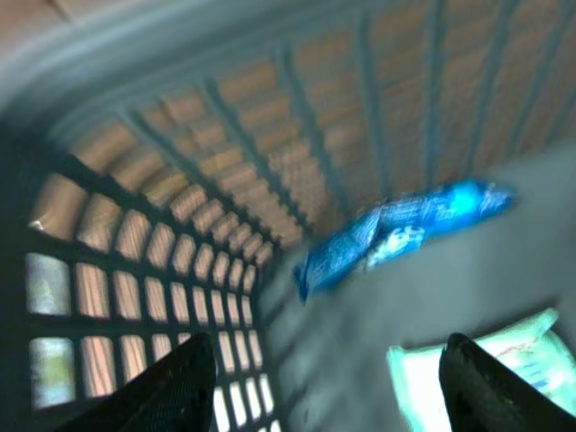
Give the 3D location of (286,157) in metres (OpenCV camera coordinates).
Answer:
(0.000, -0.034, 0.230)

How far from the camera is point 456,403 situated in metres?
0.081

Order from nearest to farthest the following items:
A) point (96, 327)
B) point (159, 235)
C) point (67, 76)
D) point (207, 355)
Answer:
point (207, 355) < point (67, 76) < point (96, 327) < point (159, 235)

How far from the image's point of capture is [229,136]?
0.200 metres

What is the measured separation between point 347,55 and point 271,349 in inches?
9.99

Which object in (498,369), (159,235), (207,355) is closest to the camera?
(498,369)

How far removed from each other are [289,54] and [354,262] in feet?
0.675

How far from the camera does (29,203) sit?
0.533 ft

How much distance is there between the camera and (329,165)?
249mm

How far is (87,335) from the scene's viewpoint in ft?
0.585

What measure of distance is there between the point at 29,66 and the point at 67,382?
11.8 centimetres

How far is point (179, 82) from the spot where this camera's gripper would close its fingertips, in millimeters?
121

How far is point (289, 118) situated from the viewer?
0.199 metres

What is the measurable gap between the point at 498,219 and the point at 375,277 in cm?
12.0

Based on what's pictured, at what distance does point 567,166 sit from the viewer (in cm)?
31.9

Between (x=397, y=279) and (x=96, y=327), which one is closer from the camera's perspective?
(x=96, y=327)

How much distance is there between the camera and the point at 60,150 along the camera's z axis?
168mm

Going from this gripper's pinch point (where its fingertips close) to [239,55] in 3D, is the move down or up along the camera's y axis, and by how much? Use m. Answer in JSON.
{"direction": "up", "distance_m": 0.098}

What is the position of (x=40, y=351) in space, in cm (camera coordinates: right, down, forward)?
(-9.3, 5.1, 15.5)

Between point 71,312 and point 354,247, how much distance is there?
0.699 feet

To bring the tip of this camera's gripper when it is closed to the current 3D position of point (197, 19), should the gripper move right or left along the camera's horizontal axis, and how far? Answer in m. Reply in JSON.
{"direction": "left", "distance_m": 0.040}

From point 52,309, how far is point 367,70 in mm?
171

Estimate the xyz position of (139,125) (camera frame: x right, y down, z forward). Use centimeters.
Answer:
(-6.4, -3.9, 17.5)

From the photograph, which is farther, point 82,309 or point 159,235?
point 159,235

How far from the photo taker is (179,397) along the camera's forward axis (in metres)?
0.079

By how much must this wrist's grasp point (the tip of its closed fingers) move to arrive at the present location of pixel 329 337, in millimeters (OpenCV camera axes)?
(28, 72, 240)

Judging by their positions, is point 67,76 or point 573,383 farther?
point 573,383
